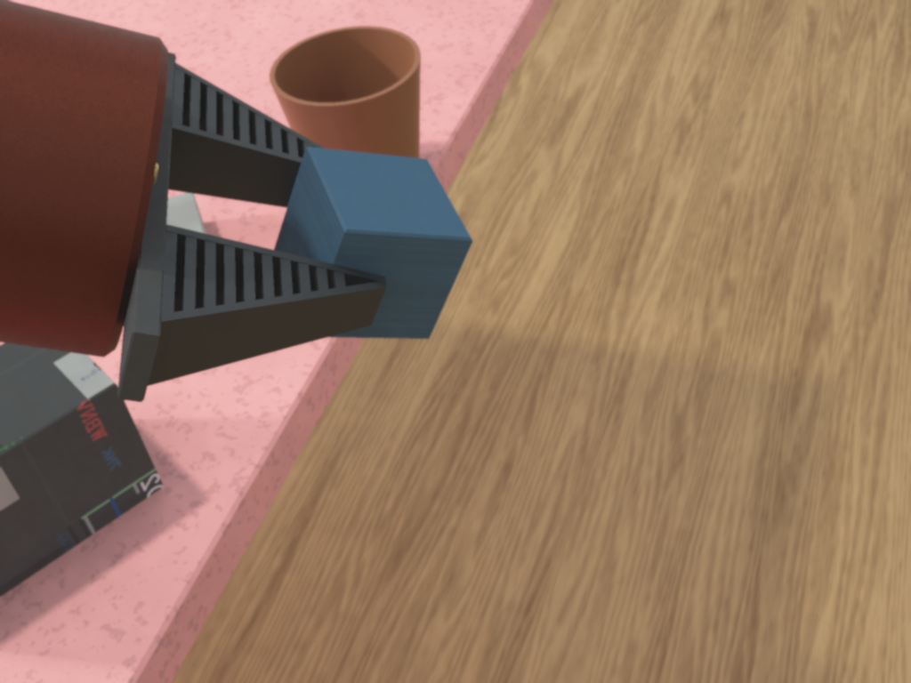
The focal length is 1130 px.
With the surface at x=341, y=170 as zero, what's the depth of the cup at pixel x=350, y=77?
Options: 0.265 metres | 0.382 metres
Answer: 0.382 metres
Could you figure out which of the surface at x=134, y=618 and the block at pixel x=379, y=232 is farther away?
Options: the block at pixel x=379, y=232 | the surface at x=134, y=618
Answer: the surface at x=134, y=618
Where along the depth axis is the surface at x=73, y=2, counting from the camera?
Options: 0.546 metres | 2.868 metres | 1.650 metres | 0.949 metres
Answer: 0.949 metres
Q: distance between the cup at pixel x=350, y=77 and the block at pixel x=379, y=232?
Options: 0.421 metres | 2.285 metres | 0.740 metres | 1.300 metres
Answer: 0.421 metres
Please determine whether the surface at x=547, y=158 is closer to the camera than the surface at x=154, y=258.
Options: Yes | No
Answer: No
